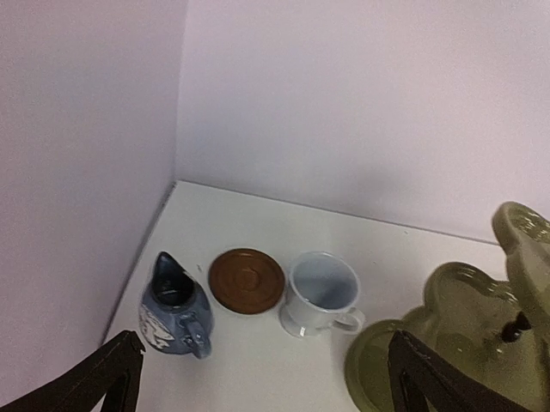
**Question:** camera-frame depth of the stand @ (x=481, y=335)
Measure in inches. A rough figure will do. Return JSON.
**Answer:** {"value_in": 10}

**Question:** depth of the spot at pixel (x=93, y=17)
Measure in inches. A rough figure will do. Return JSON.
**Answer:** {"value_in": 7}

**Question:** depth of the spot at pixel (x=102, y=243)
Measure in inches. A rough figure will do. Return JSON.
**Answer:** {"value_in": 11}

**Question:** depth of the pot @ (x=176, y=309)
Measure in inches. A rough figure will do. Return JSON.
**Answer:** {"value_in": 11}

